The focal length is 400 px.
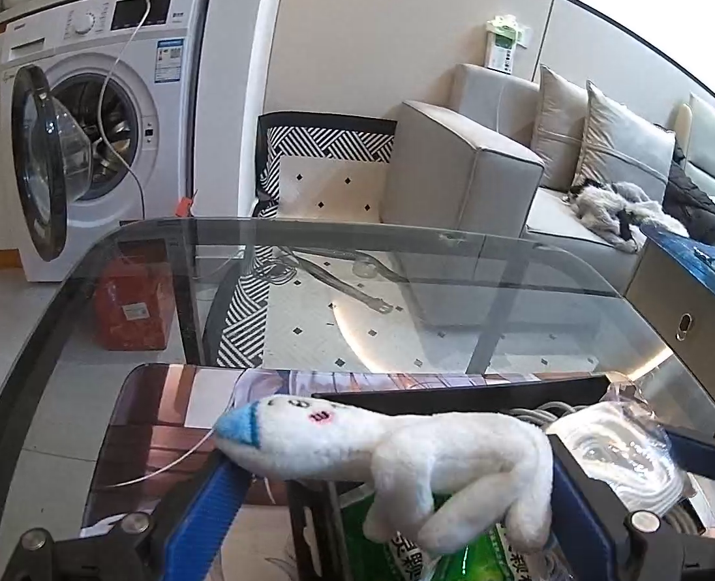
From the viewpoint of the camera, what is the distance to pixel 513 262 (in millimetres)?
534

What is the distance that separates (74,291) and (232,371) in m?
0.21

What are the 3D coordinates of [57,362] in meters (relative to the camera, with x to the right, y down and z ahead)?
(-0.242, 0.049, 0.251)

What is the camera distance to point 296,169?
1526 millimetres

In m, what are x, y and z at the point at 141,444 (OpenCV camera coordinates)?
(-0.136, 0.090, 0.209)

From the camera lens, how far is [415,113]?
124.0 centimetres

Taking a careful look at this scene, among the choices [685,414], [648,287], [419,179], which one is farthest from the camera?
[419,179]

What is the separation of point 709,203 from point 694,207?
0.320 ft

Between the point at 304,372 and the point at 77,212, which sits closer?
the point at 304,372

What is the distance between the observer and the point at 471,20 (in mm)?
1253

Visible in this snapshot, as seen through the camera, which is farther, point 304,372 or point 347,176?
point 347,176

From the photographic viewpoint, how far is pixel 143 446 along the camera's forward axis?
20.8cm

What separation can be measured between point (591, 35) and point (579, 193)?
923 millimetres

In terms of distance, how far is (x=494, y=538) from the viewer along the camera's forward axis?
0.393ft

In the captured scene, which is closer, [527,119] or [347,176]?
[527,119]

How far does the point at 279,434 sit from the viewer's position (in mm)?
94

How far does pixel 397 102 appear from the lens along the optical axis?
143.4 centimetres

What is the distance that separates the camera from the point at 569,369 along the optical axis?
0.34 meters

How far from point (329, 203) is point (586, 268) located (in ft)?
4.05

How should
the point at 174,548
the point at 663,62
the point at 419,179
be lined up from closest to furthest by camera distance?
the point at 174,548, the point at 419,179, the point at 663,62

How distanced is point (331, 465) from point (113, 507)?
17.0 cm

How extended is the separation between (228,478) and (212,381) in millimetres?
183

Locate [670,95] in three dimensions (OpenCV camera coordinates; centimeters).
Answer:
(154.7, -106.2, 139.5)
